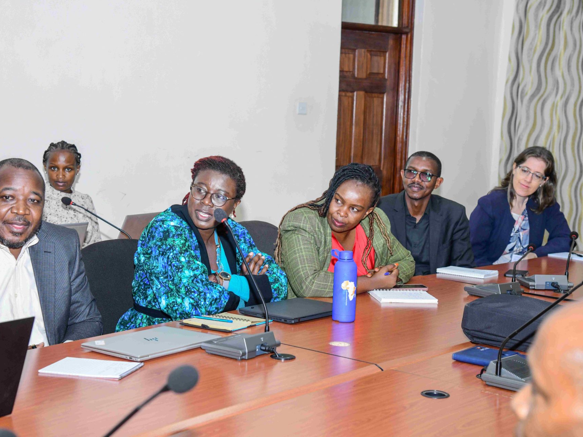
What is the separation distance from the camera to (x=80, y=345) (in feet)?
5.77

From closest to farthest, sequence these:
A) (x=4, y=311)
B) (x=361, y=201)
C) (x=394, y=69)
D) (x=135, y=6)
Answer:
(x=4, y=311)
(x=361, y=201)
(x=135, y=6)
(x=394, y=69)

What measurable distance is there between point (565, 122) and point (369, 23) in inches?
82.4

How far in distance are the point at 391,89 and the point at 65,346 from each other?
4.65 meters

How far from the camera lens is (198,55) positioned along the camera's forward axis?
4.71 meters

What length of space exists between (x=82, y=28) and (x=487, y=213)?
2837 millimetres

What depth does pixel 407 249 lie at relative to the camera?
3427 mm

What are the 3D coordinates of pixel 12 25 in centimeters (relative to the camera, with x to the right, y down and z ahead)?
(-173, -120, 398)

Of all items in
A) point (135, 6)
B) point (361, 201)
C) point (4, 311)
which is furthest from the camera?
point (135, 6)

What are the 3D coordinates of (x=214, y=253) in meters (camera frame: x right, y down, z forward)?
(-0.30, 0.14, 2.57)

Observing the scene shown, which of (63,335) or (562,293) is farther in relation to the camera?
(562,293)

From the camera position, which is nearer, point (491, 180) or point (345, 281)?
point (345, 281)

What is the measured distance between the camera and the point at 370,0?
18.7ft

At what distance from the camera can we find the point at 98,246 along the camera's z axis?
7.87 ft

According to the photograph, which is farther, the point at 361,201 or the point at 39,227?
the point at 361,201

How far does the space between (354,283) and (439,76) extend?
4321mm

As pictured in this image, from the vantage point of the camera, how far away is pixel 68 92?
13.9 ft

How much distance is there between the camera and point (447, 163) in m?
6.14

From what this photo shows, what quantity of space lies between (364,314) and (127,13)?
121 inches

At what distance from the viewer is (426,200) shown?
369cm

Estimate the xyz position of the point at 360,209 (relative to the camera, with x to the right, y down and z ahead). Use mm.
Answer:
(287, -37, 2700)

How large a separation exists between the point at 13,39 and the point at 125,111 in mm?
827

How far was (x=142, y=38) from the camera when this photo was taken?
4.45 metres
